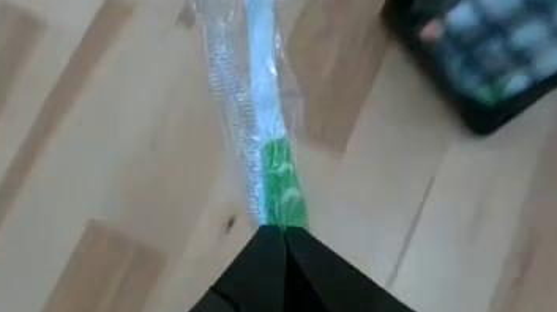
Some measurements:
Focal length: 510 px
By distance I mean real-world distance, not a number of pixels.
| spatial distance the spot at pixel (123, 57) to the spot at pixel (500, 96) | 0.169 m. |
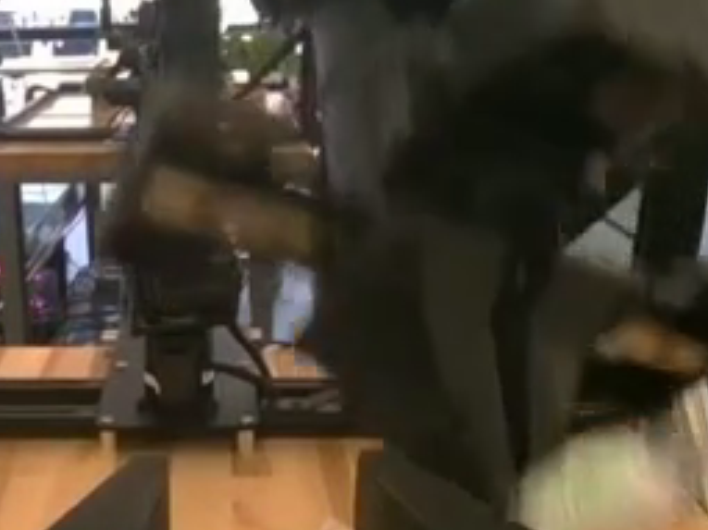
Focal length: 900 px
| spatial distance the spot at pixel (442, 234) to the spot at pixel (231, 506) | 0.443 m. |
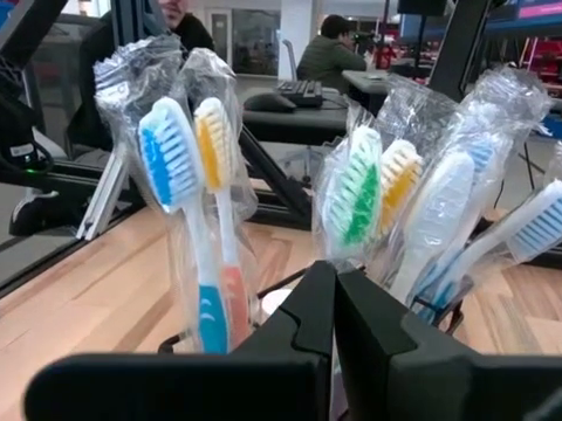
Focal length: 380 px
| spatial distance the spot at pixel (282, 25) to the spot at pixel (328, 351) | 4.695 m. |
